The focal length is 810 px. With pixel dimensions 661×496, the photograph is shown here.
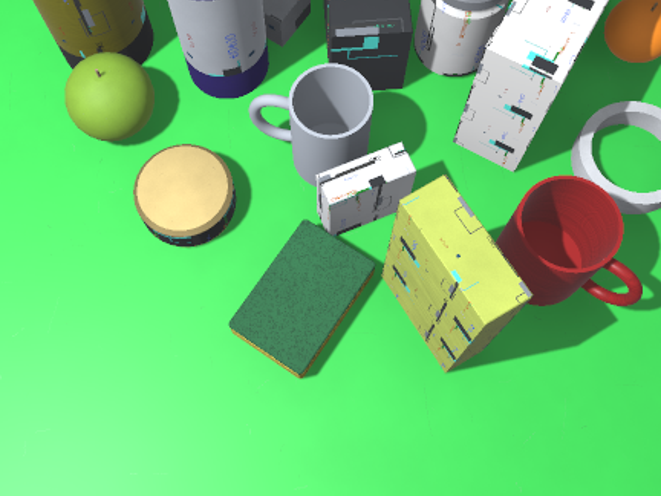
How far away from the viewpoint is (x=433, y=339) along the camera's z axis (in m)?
0.636

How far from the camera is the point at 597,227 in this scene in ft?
2.113

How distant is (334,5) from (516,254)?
250 mm

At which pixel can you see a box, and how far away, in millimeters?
(450, 274), 510 millimeters

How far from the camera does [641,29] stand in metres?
0.707

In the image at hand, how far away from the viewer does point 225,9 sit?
0.613m

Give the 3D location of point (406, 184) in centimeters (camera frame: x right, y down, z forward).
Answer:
(6.0, -5.1, 65.0)

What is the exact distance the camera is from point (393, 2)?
66.4cm

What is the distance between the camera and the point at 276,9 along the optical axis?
2.370ft

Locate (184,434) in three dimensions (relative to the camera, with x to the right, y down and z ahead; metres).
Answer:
(-0.117, 0.148, 0.644)

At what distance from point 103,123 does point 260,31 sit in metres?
0.155

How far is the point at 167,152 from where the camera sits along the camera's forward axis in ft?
2.244

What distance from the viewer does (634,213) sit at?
2.314 ft

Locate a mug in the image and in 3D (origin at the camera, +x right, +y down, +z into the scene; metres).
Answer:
[566,239], at (0.199, -0.007, 0.695)
